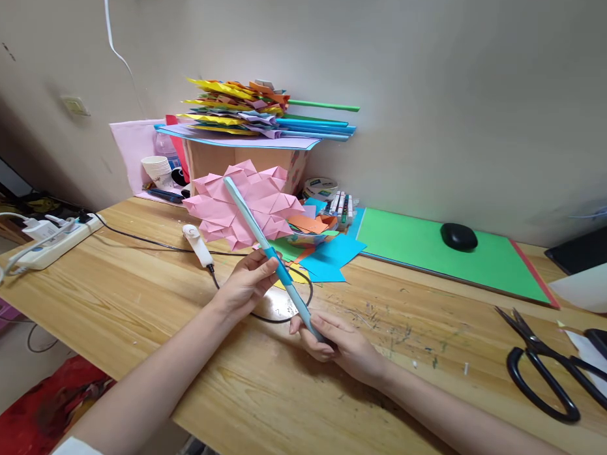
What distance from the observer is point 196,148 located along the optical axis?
39.6 cm

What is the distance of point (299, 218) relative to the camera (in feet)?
1.42

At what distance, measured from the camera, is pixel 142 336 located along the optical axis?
0.25 meters

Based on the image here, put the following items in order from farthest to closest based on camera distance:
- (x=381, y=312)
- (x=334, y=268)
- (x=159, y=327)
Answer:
(x=334, y=268), (x=381, y=312), (x=159, y=327)

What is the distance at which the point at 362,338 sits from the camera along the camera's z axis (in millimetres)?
260

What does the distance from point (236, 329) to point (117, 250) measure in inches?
12.66

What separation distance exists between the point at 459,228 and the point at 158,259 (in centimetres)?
64.1

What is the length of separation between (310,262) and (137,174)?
1.850 ft

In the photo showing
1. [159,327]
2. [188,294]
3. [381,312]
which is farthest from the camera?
[381,312]

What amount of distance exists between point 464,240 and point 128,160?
0.83m

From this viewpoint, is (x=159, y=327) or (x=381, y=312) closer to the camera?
(x=159, y=327)

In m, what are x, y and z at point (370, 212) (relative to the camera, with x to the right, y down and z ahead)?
(0.164, -0.053, 0.583)

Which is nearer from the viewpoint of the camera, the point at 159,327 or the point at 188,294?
the point at 159,327

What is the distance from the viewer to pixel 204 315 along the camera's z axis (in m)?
0.22

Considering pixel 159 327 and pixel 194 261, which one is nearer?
pixel 159 327

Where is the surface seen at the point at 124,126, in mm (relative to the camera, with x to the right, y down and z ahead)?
(-417, -318, 393)

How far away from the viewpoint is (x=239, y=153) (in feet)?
1.81

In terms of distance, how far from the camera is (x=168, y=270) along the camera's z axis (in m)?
0.34

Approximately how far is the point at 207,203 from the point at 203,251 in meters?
0.17

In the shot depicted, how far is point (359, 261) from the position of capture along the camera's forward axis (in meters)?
0.45

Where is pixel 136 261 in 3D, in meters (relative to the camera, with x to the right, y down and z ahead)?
(-0.324, 0.089, 0.343)

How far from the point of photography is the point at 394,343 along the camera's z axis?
33.5 centimetres

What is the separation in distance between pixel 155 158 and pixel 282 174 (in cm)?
49.1
